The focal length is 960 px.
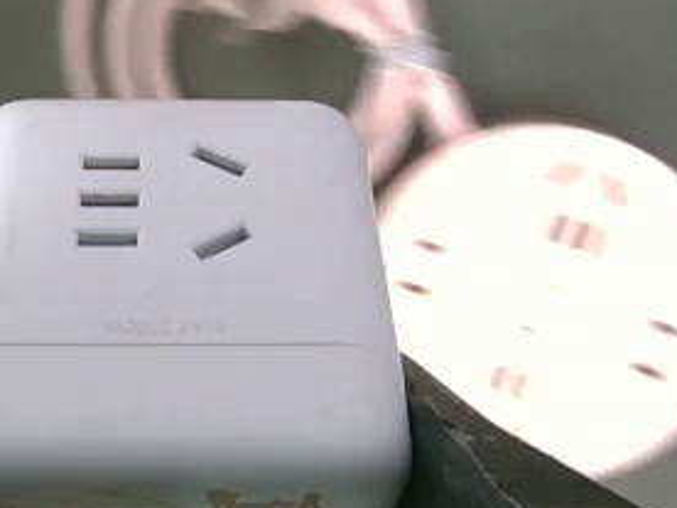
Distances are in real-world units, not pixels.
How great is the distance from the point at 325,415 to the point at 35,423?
0.032 meters

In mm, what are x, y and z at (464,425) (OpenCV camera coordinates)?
(14, 19, 113)

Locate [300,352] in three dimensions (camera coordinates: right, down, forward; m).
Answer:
(-0.005, 0.011, 0.113)

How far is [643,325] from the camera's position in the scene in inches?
10.75

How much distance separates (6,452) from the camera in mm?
102

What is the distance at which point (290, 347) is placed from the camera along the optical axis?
0.113 meters

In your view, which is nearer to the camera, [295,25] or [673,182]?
[673,182]

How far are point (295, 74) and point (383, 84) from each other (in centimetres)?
3.2

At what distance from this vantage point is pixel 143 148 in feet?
0.420

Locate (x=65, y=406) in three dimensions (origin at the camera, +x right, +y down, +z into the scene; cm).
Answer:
(-3.1, 1.7, 10.4)

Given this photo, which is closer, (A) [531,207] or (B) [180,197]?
(B) [180,197]

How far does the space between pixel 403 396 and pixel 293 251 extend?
22 millimetres

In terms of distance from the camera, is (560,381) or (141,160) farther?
(560,381)

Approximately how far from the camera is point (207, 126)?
132mm

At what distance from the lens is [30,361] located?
10.7 centimetres

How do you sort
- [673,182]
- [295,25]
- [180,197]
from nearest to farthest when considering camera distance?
[180,197] → [673,182] → [295,25]

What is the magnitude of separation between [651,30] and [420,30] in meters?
0.065

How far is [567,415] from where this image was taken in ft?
0.917

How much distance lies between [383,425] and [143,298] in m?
0.032

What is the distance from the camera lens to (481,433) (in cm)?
11.0

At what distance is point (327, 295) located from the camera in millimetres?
118

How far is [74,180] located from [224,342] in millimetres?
31

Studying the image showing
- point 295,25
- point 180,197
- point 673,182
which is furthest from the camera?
point 295,25
